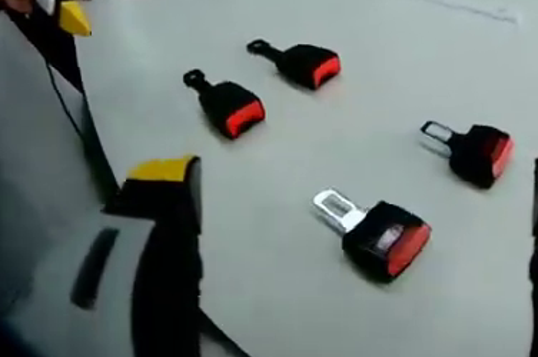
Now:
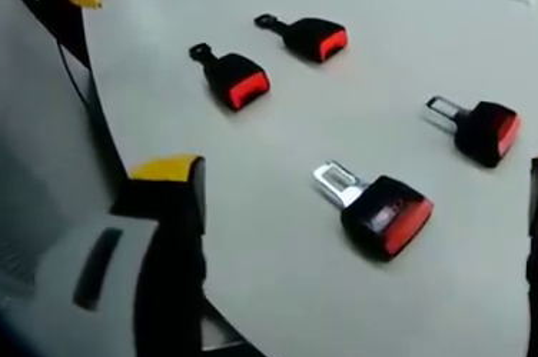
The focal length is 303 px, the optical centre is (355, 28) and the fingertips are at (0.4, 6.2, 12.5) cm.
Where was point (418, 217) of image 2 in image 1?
[417, 241]
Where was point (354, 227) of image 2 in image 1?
[355, 252]
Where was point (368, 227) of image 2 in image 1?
[369, 251]
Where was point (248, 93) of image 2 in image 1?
[244, 122]
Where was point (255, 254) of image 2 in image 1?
[257, 278]
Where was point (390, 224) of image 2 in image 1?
[391, 248]
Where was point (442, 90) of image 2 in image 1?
[436, 116]
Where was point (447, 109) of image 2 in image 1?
[441, 133]
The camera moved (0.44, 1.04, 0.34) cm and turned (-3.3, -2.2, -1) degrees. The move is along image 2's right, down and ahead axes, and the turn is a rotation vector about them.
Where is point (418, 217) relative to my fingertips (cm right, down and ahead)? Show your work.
Match in image 1: (417, 241)
Lens distortion: too large to triangulate
Depth by eye ≈ 16.4 cm
Right of the camera ≈ 4.1 cm
Down from the camera ≈ 12.2 cm
Offset = (right, down, depth) - fingertips = (4.1, 12.2, 16.4) - (0.4, 6.2, 12.5) = (3.7, 6.0, 3.9) cm
Is that point where the fingertips would close? no
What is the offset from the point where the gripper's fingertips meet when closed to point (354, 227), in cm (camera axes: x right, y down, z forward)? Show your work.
Match in image 1: (355, 252)
Lens distortion: too large to triangulate
Depth by eye ≈ 16.4 cm
Right of the camera ≈ -0.1 cm
Down from the camera ≈ 12.8 cm
Offset = (right, down, depth) - fingertips = (-0.1, 12.8, 16.4) - (0.4, 6.2, 12.5) = (-0.5, 6.6, 3.9) cm
Is that point where the fingertips would close? no
